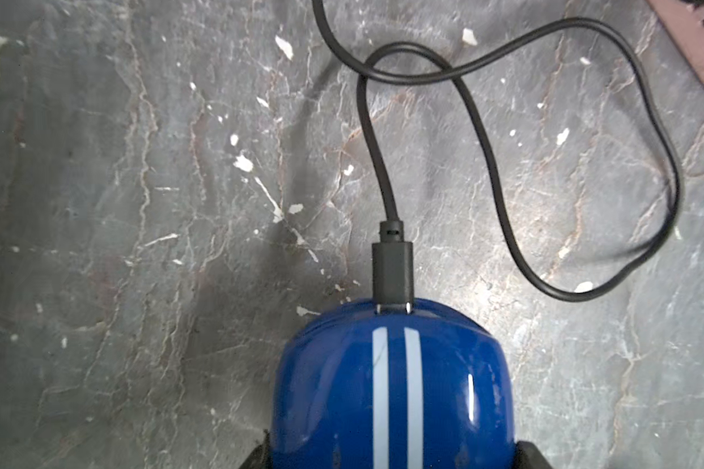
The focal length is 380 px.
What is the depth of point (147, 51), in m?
0.11
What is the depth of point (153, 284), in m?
0.12
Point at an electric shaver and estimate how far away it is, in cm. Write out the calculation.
Location: (441, 390)
Endpoints: (271, 456), (515, 452)
Size in the image = √((515 - 271)² + (456 - 452)²) = 244 px
True size ≈ 5.0 cm
Depth = focal length · true size / size in the image = 380 · 5.0 / 244 = 7.8 cm
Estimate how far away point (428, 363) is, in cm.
7.4
